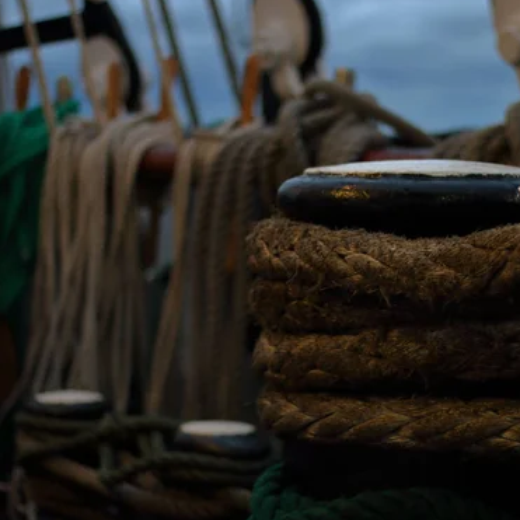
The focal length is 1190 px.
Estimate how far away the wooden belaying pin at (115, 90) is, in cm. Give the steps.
Opposite edges: (115, 61), (112, 118)
Real size ≈ 13.7 cm
Apparent size = sqrt((115 - 112)^2 + (118 - 61)^2) = 57 px
Distance from the camera = focal length * real size / apparent size = 1190 * 13.7 / 57 = 286.0 cm
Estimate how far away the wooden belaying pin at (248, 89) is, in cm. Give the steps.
Opposite edges: (254, 53), (245, 125)
Real size ≈ 15.1 cm
Apparent size = sqrt((254 - 245)^2 + (125 - 53)^2) = 73 px
Distance from the camera = focal length * real size / apparent size = 1190 * 15.1 / 73 = 246.2 cm
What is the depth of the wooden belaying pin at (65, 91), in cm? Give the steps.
Opposite edges: (63, 75), (61, 103)
Real size ≈ 6.9 cm
Apparent size = sqrt((63 - 61)^2 + (103 - 75)^2) = 28 px
Distance from the camera = focal length * real size / apparent size = 1190 * 6.9 / 28 = 293.2 cm
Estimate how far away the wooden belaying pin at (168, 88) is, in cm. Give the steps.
Opposite edges: (169, 56), (166, 120)
Real size ≈ 14.1 cm
Apparent size = sqrt((169 - 166)^2 + (120 - 56)^2) = 64 px
Distance from the camera = focal length * real size / apparent size = 1190 * 14.1 / 64 = 262.2 cm
